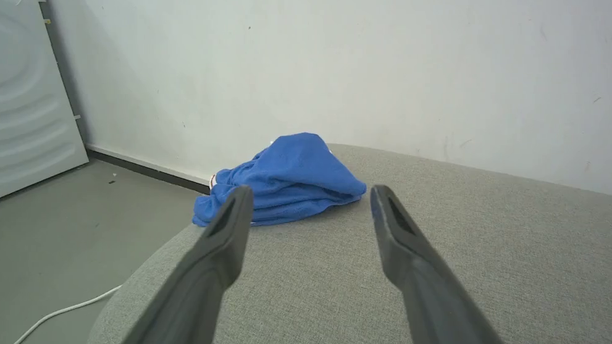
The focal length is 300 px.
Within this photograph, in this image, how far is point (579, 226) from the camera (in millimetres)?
338

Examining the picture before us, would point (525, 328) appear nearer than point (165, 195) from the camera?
Yes

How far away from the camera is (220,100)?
0.921 m

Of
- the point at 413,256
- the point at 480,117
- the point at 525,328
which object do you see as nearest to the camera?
the point at 413,256

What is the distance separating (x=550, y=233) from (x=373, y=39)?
18.74 inches

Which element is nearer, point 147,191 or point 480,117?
point 480,117

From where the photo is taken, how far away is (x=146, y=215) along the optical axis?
43.19 inches

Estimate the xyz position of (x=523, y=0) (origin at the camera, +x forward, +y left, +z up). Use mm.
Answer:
(472, -371, 293)

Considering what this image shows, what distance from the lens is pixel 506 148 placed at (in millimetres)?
594

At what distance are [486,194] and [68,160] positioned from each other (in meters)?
1.590

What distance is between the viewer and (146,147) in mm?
1224

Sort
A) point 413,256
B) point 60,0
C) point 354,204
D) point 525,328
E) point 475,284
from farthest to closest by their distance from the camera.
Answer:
point 60,0, point 354,204, point 475,284, point 525,328, point 413,256

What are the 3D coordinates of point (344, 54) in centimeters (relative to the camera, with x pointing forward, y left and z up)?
(66.9, -8.7, 26.6)

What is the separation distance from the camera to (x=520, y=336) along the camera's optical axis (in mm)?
238

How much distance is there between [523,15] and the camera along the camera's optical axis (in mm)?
482

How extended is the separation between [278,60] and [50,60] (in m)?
1.004

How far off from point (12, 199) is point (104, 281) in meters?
0.762

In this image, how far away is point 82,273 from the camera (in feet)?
2.819

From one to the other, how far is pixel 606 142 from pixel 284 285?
622mm

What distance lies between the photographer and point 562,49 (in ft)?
1.564

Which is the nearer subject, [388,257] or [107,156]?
[388,257]

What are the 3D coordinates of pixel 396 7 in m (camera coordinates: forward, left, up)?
(0.574, -0.179, 0.327)

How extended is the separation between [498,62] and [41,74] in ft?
4.946
